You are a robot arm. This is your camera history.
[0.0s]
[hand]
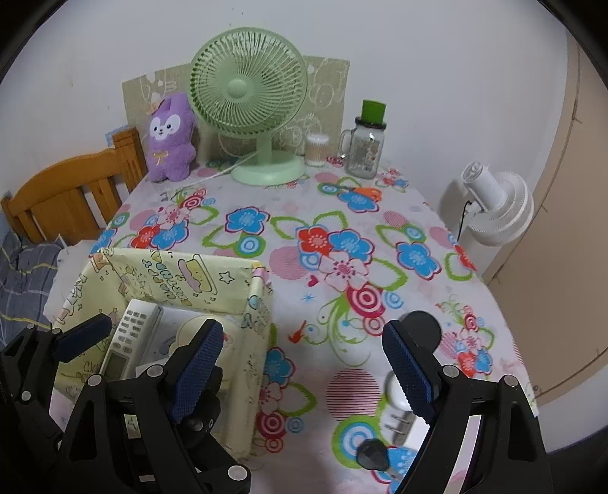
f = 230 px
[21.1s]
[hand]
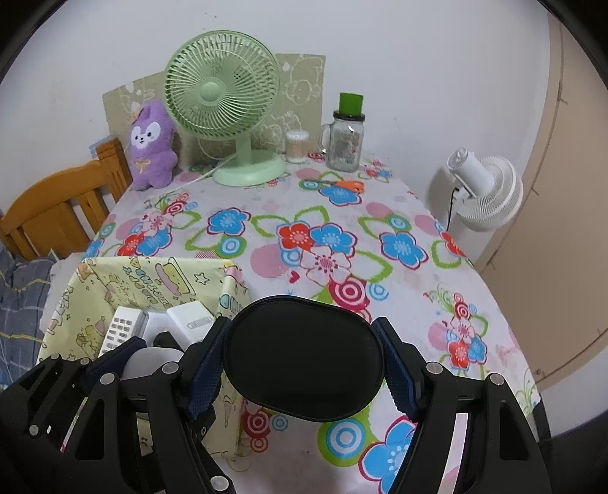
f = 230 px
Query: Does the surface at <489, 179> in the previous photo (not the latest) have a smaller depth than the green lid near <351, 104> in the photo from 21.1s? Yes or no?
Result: no
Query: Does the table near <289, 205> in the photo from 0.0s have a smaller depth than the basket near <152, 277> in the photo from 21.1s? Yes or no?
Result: no
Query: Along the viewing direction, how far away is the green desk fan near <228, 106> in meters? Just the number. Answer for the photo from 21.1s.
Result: 0.303
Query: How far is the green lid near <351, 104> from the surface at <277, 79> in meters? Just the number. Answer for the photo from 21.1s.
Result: 0.184
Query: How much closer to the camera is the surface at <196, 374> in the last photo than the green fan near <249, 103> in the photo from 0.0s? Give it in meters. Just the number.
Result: 0.237
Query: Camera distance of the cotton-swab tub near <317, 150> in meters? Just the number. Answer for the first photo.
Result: 0.518
